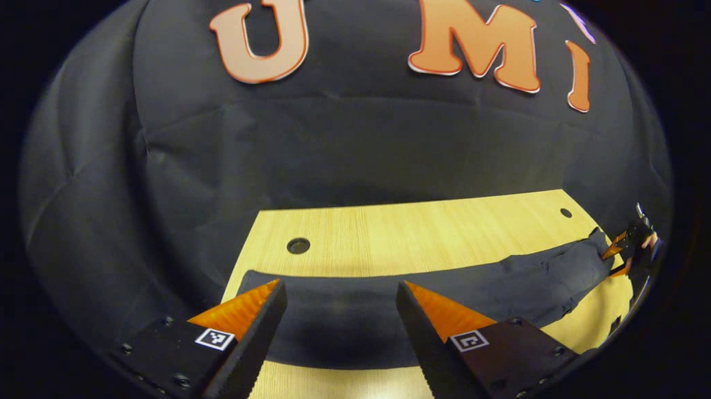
I want to know how far the surface at [295, 298] is from the camera. Round it. Tell me briefly.
14 inches.
How far is the jeans seen at [343, 319] from where the picture was taken? Round it. Tell me briefly.
It's 12 inches away.
Estimate how far from the lens the surface at [159, 149] is. Round it. Tell me briefly.
That's 17 inches.
Distance of the table seen at [412, 232] from the lens? Round it. Tell me briefly.
Around 21 inches.
Depth estimate for the surface at [413, 42], please. Round it. Tell me briefly.
Approximately 14 inches.
